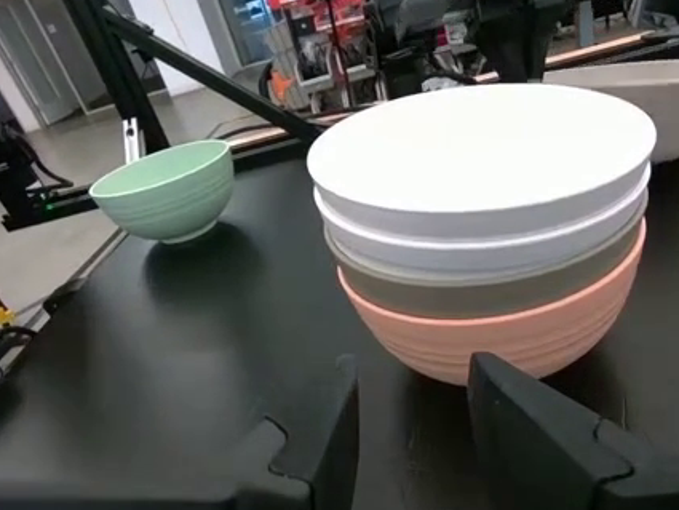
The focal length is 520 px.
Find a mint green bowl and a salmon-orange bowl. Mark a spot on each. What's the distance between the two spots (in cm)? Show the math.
Mint green bowl: at (163, 195), depth ≈ 48.8 cm
Salmon-orange bowl: at (540, 338), depth ≈ 20.0 cm
Difference in the image plane ≈ 27.7 cm
Depth difference = 48.8 - 20.0 = 28.8 cm
Total distance = √(difference in the image plane² + depth difference²) = √(27.7² + 28.8²) = 40.0 cm
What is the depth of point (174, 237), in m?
0.539
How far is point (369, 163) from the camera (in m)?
0.225
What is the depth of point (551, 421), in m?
0.074
